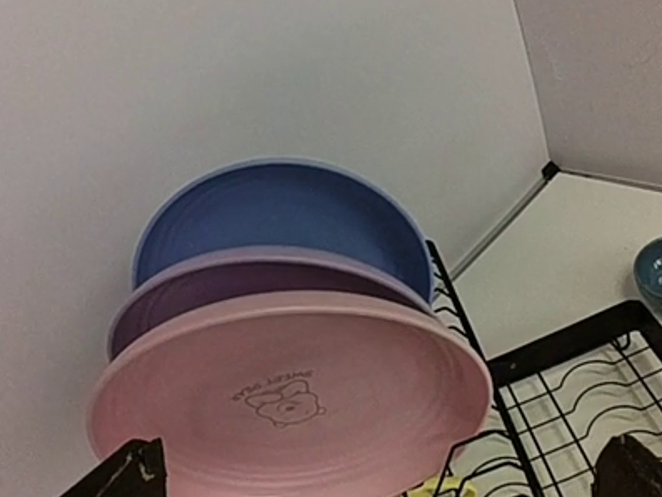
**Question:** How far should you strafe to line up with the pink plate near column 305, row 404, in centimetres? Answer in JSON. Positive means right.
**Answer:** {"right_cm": -3.8}

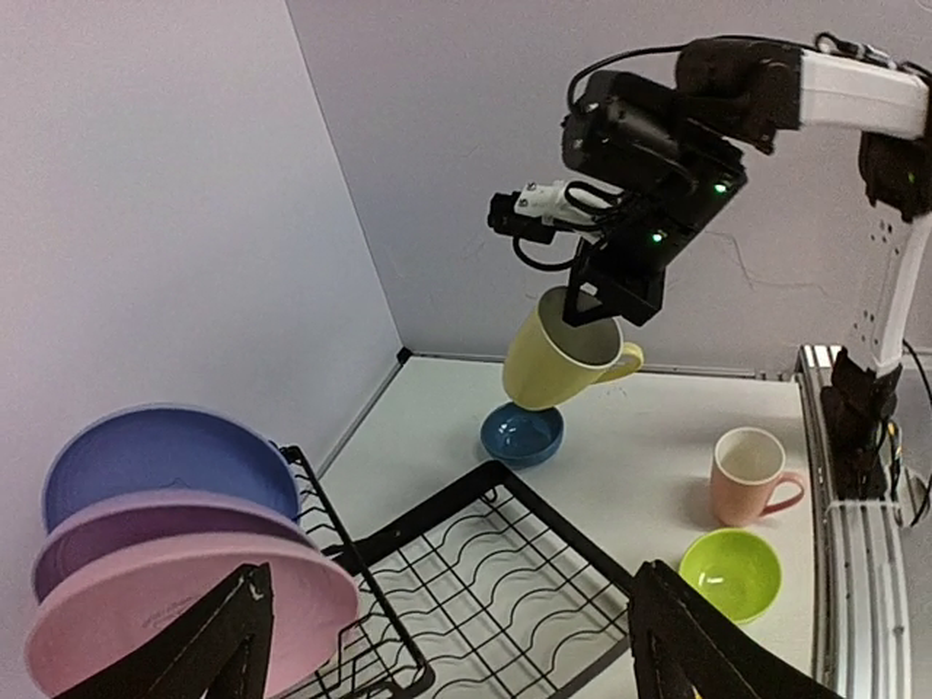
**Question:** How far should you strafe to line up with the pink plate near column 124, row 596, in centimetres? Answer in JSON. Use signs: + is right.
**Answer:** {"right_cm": -16.2}

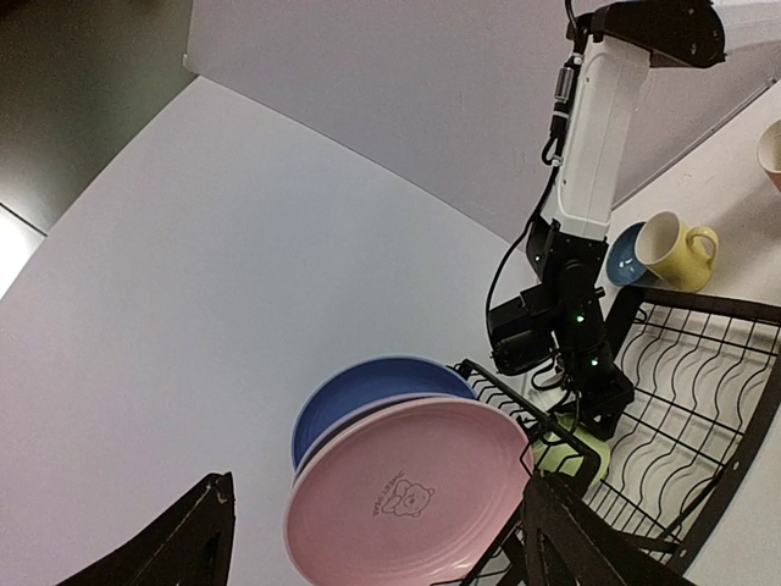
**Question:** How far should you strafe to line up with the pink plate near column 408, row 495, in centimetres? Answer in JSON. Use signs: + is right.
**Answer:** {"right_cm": 2.2}

